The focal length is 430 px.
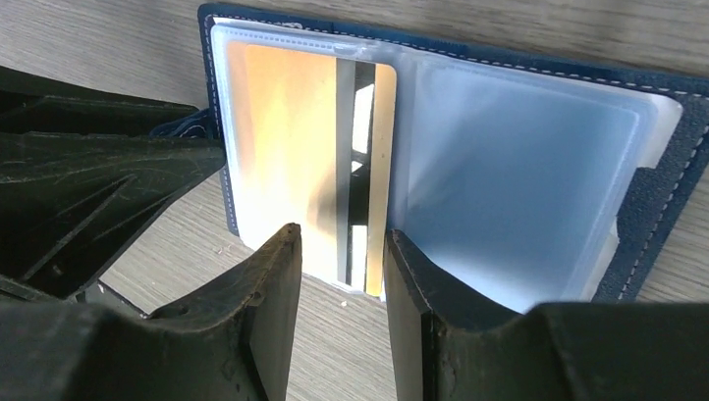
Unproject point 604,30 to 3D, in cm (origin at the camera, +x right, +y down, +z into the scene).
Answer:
(5.7, -3.9, 9.6)

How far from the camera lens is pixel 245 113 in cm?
15.8

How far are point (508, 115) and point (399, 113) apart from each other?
0.032 m

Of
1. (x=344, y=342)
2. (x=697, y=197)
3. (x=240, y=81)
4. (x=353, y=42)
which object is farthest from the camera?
(x=344, y=342)

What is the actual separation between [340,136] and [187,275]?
0.560 feet

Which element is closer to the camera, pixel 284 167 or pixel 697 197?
pixel 697 197

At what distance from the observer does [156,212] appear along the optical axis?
165mm

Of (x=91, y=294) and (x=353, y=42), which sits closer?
(x=353, y=42)

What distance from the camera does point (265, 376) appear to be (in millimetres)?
89

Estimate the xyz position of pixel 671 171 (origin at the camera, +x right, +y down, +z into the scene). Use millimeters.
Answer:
(75, -7, 100)

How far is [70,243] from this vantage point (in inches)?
5.81

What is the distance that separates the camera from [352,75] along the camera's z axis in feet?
0.430

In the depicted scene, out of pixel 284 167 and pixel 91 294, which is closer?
pixel 284 167

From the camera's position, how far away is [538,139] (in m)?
0.111

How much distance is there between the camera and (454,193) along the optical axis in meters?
0.131

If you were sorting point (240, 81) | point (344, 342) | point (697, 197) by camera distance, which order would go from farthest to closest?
point (344, 342) → point (240, 81) → point (697, 197)

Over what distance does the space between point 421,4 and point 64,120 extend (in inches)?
4.80

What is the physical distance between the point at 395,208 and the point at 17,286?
124mm

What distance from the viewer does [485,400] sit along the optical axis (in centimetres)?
5.3

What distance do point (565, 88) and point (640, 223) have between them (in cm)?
4.0

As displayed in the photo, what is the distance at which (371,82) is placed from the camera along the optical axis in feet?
0.423

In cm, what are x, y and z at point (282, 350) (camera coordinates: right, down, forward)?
(-1.9, 3.9, 11.1)

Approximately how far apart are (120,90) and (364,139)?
143mm
